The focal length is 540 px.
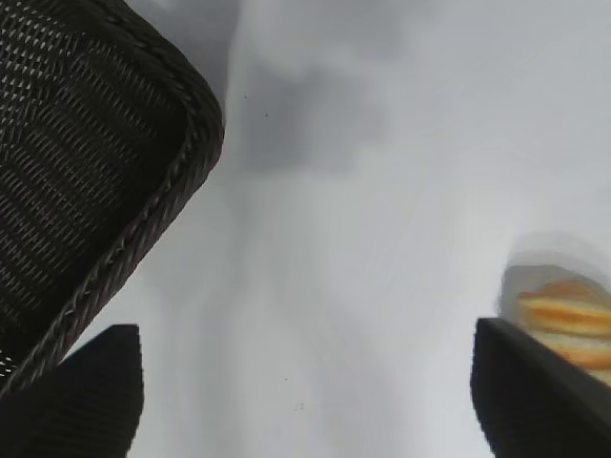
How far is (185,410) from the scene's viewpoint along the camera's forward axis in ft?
1.17

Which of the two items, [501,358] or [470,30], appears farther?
[470,30]

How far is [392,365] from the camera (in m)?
0.33

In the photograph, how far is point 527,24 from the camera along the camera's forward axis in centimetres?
31.2

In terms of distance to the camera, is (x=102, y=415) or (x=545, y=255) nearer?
(x=102, y=415)

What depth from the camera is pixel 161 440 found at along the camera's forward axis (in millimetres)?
360

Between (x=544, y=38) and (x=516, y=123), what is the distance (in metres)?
0.05

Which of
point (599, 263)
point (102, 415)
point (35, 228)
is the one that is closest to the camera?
point (102, 415)

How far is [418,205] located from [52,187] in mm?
247

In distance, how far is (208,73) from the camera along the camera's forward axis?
356mm

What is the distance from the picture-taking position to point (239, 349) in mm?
348

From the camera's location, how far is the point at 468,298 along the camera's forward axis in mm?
317

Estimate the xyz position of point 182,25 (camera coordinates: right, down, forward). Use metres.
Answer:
(-0.083, -0.137, 0.361)

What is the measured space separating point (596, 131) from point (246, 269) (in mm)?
219

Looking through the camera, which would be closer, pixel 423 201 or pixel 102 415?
pixel 102 415

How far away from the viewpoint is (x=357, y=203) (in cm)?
33.2

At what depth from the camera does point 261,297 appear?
345mm

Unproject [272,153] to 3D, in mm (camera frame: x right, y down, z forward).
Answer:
(-21, -48, 345)

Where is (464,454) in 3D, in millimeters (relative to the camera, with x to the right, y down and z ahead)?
(92, 131, 318)

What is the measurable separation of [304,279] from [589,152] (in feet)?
0.58

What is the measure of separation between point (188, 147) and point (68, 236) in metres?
0.12

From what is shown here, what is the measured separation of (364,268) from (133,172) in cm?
16.5

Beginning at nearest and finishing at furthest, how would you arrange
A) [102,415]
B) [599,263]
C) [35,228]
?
[102,415] → [599,263] → [35,228]
